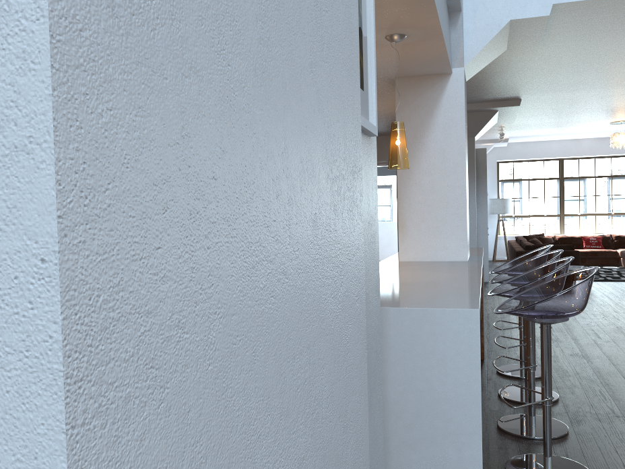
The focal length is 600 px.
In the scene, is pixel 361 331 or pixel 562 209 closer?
pixel 361 331

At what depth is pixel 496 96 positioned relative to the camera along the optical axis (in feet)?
29.4

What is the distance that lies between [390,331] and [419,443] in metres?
0.53

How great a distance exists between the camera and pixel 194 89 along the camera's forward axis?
0.34 metres

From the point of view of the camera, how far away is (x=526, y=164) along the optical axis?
15493 mm

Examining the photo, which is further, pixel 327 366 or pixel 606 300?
pixel 606 300

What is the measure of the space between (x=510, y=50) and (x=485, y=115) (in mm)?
3864

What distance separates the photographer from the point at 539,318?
2792 millimetres

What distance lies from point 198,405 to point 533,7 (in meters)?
5.42

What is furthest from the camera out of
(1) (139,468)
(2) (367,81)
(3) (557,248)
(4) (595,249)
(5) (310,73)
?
(4) (595,249)

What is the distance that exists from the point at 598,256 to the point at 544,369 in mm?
11499

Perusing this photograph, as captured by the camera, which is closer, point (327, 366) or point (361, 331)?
point (327, 366)

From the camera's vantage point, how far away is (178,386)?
0.32 metres

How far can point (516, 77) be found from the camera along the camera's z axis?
302 inches

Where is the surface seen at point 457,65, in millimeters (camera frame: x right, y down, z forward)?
(1254, -1459, 5177)

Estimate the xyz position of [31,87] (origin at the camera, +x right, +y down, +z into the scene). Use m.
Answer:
(-0.11, -0.06, 0.23)

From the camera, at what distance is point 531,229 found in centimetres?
1552

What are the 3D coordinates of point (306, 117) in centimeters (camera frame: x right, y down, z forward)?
(-1, -11, 56)

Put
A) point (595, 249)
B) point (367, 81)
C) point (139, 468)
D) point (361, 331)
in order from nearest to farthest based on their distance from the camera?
point (139, 468) → point (361, 331) → point (367, 81) → point (595, 249)

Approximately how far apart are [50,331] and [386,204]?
32347 mm

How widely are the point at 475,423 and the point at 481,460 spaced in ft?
0.55

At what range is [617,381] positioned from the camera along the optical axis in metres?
4.48

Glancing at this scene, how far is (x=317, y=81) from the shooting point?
59 centimetres
